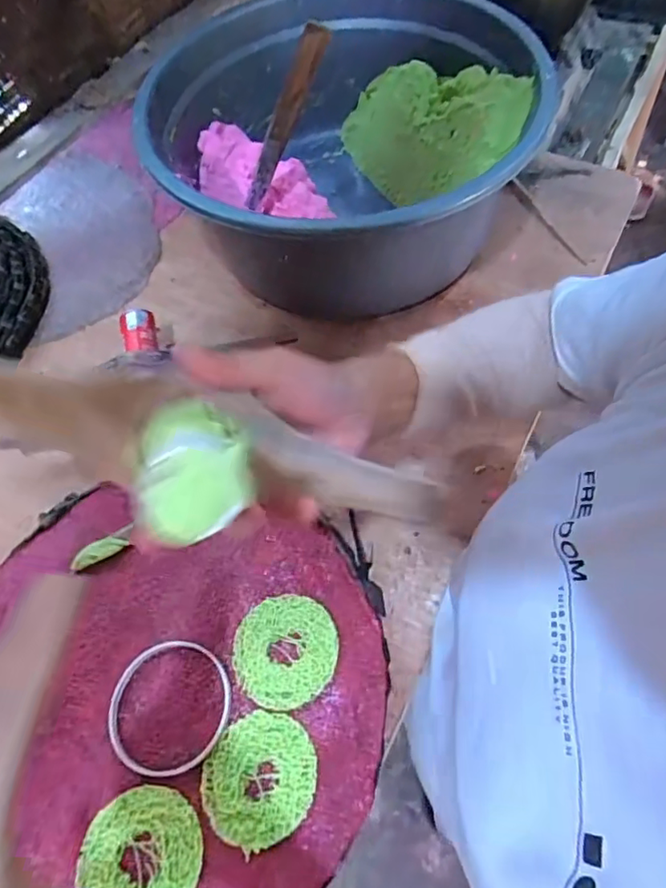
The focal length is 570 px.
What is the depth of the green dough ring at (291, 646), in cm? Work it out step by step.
Edge pixels: (285, 594), (285, 712)
True span ~ 9.2 cm
Span in pixels = 712 - 594 = 118 px
Distance from the camera = focal length * true span / span in pixels = 570 * 9.2 / 118 = 44.4 cm
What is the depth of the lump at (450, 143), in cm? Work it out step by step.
Edge pixels: (340, 131), (523, 131)
True span ~ 21.4 cm
Span in pixels = 523 - 340 = 183 px
Distance from the camera = focal length * true span / span in pixels = 570 * 21.4 / 183 = 66.7 cm
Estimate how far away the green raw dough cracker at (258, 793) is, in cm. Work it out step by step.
Edge pixels: (258, 709), (258, 853)
True span ~ 10.1 cm
Span in pixels = 853 - 709 = 144 px
Distance from the camera = focal length * true span / span in pixels = 570 * 10.1 / 144 = 40.0 cm
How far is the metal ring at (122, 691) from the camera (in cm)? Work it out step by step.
Edge pixels: (169, 640), (169, 779)
True span ~ 10.3 cm
Span in pixels = 779 - 640 = 139 px
Distance from the camera = focal length * true span / span in pixels = 570 * 10.3 / 139 = 42.2 cm
